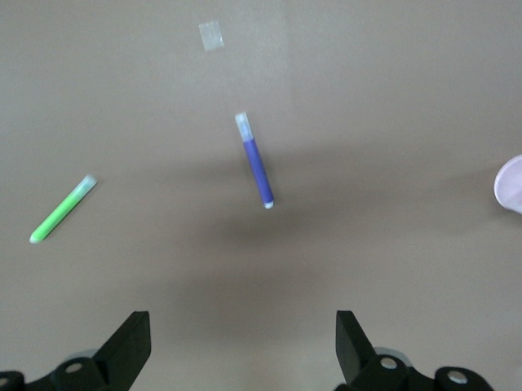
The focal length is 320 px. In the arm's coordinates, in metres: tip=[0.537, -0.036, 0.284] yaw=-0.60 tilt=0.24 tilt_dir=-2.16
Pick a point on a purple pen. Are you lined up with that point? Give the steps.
Purple pen: at (256, 160)
Where the gripper would land: (255, 178)
Offset right in the image ≈ 0.002 m
Offset up in the image ≈ 0.025 m
Image right, in the arm's axes = (cos(yaw), sin(yaw)) = (cos(-0.60), sin(-0.60)) = (0.825, -0.565)
Image up, in the arm's axes = (-sin(yaw), cos(yaw)) = (0.565, 0.825)
Move = offset right · image right + offset up · image up = 0.002 · (0.825, -0.565) + 0.025 · (0.565, 0.825) = (0.016, 0.019) m
New position = tip + move = (0.537, -0.036) + (0.016, 0.019) = (0.553, -0.017) m
Distance to move = √(0.016² + 0.019²) = 0.025 m
Lined up (within 0.02 m)? 0.025 ≥ 0.02, so no
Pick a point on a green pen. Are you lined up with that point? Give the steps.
Green pen: at (61, 210)
Where the gripper would land: (255, 178)
Offset right in the image ≈ -0.273 m
Offset up in the image ≈ -0.042 m
Image right, in the arm's axes = (cos(yaw), sin(yaw)) = (cos(-0.60), sin(-0.60)) = (0.825, -0.565)
Image up, in the arm's axes = (-sin(yaw), cos(yaw)) = (0.565, 0.825)
Move = offset right · image right + offset up · image up = -0.273 · (0.825, -0.565) + (-0.042) · (0.565, 0.825) = (-0.249, 0.120) m
New position = tip + move = (0.537, -0.036) + (-0.249, 0.120) = (0.288, 0.084) m
Distance to move = √((-0.249)² + 0.120²) = 0.276 m
Lined up (within 0.02 m)? 0.276 ≥ 0.02, so no
